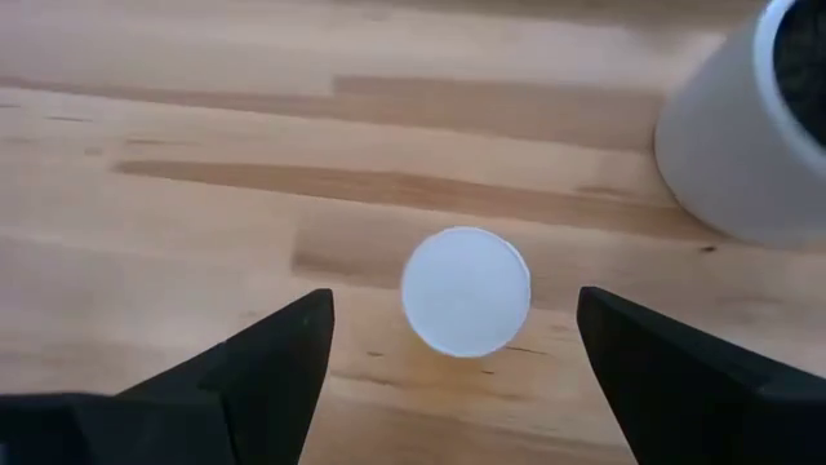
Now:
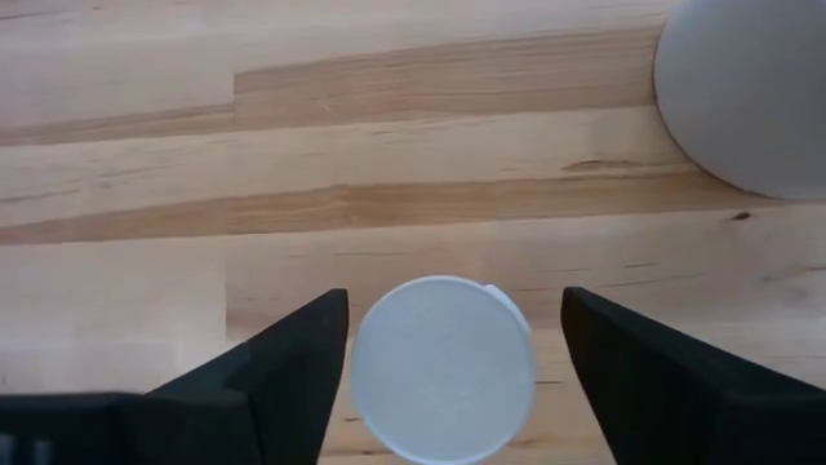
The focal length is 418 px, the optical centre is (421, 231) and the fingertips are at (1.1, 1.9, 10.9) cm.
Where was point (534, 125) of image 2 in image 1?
[557, 153]
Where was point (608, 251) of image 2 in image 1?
[604, 259]
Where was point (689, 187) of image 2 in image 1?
[670, 220]
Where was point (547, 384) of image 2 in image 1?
[536, 353]
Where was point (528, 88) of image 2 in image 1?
[557, 124]
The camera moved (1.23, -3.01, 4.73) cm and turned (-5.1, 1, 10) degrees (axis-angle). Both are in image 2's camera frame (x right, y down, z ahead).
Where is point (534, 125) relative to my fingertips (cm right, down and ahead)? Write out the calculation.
Same point in image 1: (557, 153)
Lens distortion: small
With the camera's turn undone = (557, 153) rotated by (5.1, -1, -10) degrees = (533, 92)
Disparity in y = 92 − 125 = -33 px
Pixels from centre = 92 − 231 = -139 px
Depth = (focal length × move down − pixels from centre × move ahead) ÷ disparity = (418 × (-3.01) − (-139) × 4.73) ÷ (-33) = (-1258.18 − (-657.47)) ÷ (-33) = -600.71 ÷ (-33) = 18.2 cm
Right of the camera = (x − centre x) × depth ÷ focal length = (534 − 421) × 18.2 ÷ 418 = 4.9 cm
Down from the camera = (y − centre y) × depth ÷ focal length = (125 − 231) × 18.2 ÷ 418 = -4.6 cm
Offset = (right, down, depth) − fingertips = (4.9, -4.6, 18.2) − (1.1, 1.9, 10.9) = (3.8, -6.5, 7.3) cm
Would the fingertips close on that exact spot? no
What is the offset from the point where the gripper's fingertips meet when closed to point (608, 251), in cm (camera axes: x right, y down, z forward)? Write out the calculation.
Same point in image 1: (604, 259)
Lens distortion: small
With the camera's turn undone = (604, 259) rotated by (5.1, -1, -10) degrees = (594, 191)
Disparity in y = 191 − 251 = -60 px
Pixels from centre = 191 − 231 = -40 px
Depth = (focal length × move down − pixels from centre × move ahead) ÷ disparity = (418 × (-3.01) − (-40) × 4.73) ÷ (-60) = (-1258.18 − (-189.2)) ÷ (-60) = -1068.98 ÷ (-60) = 17.8 cm
Right of the camera = (x − centre x) × depth ÷ focal length = (608 − 421) × 17.8 ÷ 418 = 8.0 cm
Down from the camera = (y − centre y) × depth ÷ focal length = (251 − 231) × 17.8 ÷ 418 = 0.9 cm
Offset = (right, down, depth) − fingertips = (8.0, 0.9, 17.8) − (1.1, 1.9, 10.9) = (6.9, -1.0, 6.9) cm
Would the fingertips close on that exact spot? no
